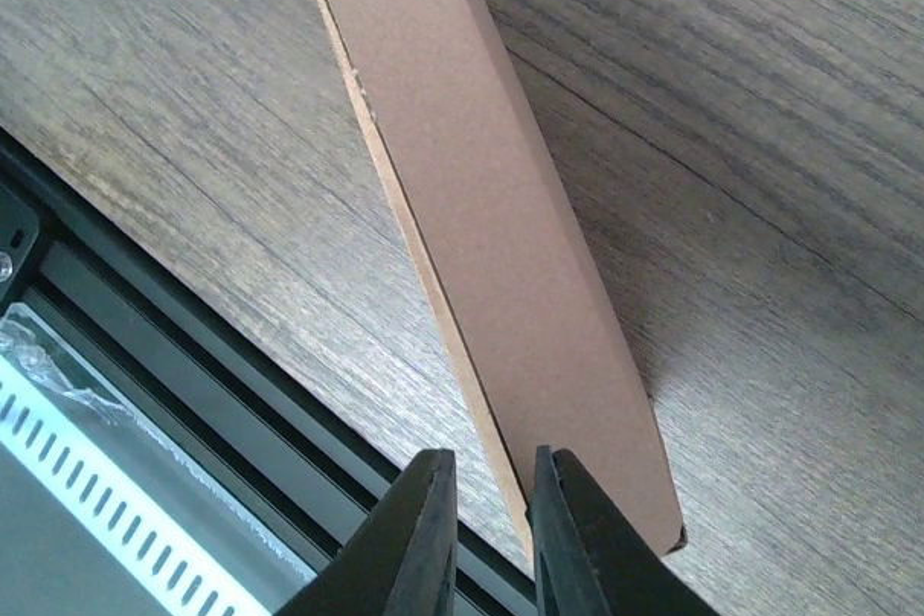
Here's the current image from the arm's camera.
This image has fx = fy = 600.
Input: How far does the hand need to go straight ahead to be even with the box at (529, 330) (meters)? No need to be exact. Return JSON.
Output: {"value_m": 0.03}
